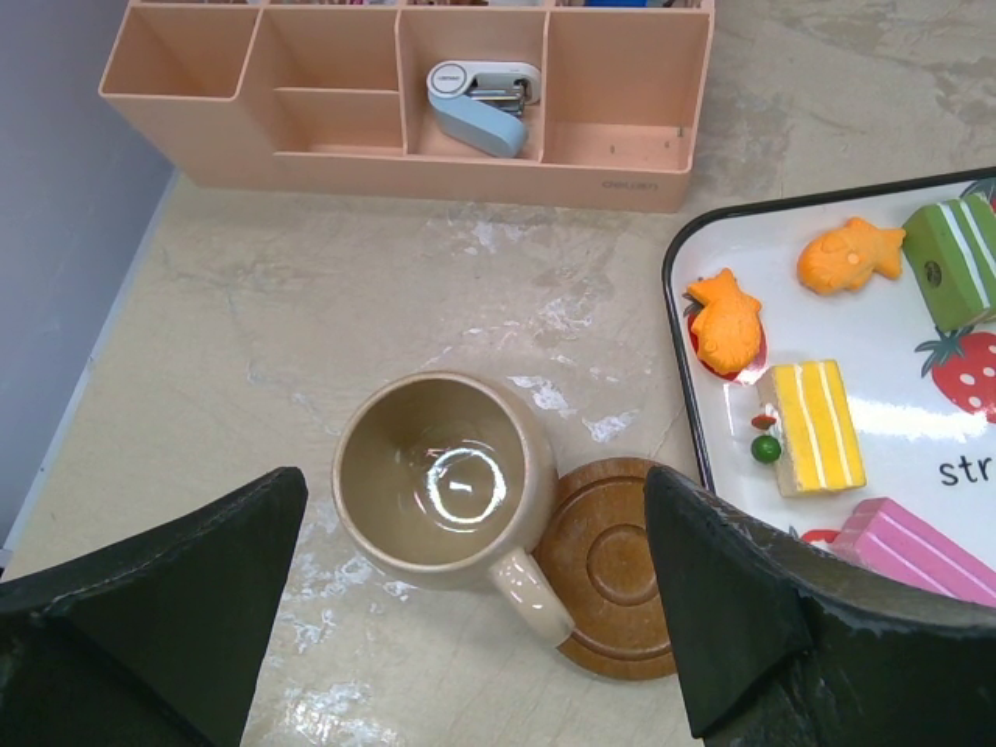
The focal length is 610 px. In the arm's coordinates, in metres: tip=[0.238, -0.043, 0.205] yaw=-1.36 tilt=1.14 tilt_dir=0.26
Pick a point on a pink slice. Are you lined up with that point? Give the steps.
Pink slice: at (883, 537)
Spot straight below the gripper: (513, 517)
Offset right in the picture ≈ 0.167 m
Offset up in the picture ≈ -0.007 m
Picture right, in the arm's axes = (cos(yaw), sin(yaw)) = (cos(-1.36), sin(-1.36)) = (0.209, -0.978)
Picture up, in the arm's axes = (-sin(yaw), cos(yaw)) = (0.978, 0.209)
Move = offset right × picture right + offset up × picture up = 0.167 × (0.209, -0.978) + (-0.007) × (0.978, 0.209) = (0.028, -0.165) m
Goal = tip + move = (0.238, -0.043) + (0.028, -0.165) = (0.266, -0.208) m
Length of the move = √(0.028² + (-0.165)²) = 0.167 m
Lined up (within 0.02 m)? 0.167 ≥ 0.02, so no
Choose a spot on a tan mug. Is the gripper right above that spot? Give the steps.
Tan mug: at (444, 473)
Spot straight below the gripper: (513, 517)
Offset right in the picture ≈ -0.044 m
Offset up in the picture ≈ 0.031 m
Picture right, in the arm's axes = (cos(yaw), sin(yaw)) = (cos(-1.36), sin(-1.36)) = (0.209, -0.978)
Picture up, in the arm's axes = (-sin(yaw), cos(yaw)) = (0.978, 0.209)
Move = offset right × picture right + offset up × picture up = -0.044 × (0.209, -0.978) + 0.031 × (0.978, 0.209) = (0.021, 0.050) m
Goal = tip + move = (0.238, -0.043) + (0.021, 0.050) = (0.259, 0.007) m
Length of the move = √(0.021² + 0.050²) = 0.054 m
Lined up (within 0.02 m)? 0.054 ≥ 0.02, so no
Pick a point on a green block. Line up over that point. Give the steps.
Green block: at (950, 248)
Spot straight below the gripper: (513, 517)
Offset right in the picture ≈ 0.226 m
Offset up in the picture ≈ 0.138 m
Picture right, in the arm's axes = (cos(yaw), sin(yaw)) = (cos(-1.36), sin(-1.36)) = (0.209, -0.978)
Picture up, in the arm's axes = (-sin(yaw), cos(yaw)) = (0.978, 0.209)
Move = offset right × picture right + offset up × picture up = 0.226 × (0.209, -0.978) + 0.138 × (0.978, 0.209) = (0.182, -0.192) m
Goal = tip + move = (0.238, -0.043) + (0.182, -0.192) = (0.420, -0.235) m
Length of the move = √(0.182² + (-0.192)²) = 0.265 m
Already lined up (within 0.02 m)? 0.265 ≥ 0.02, so no
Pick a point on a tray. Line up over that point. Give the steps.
Tray: at (914, 436)
Spot straight below the gripper: (513, 517)
Offset right in the picture ≈ 0.205 m
Offset up in the picture ≈ 0.045 m
Picture right, in the arm's axes = (cos(yaw), sin(yaw)) = (cos(-1.36), sin(-1.36)) = (0.209, -0.978)
Picture up, in the arm's axes = (-sin(yaw), cos(yaw)) = (0.978, 0.209)
Move = offset right × picture right + offset up × picture up = 0.205 × (0.209, -0.978) + 0.045 × (0.978, 0.209) = (0.087, -0.191) m
Goal = tip + move = (0.238, -0.043) + (0.087, -0.191) = (0.325, -0.234) m
Length of the move = √(0.087² + (-0.191)²) = 0.210 m
Already lined up (within 0.02 m)? 0.210 ≥ 0.02, so no
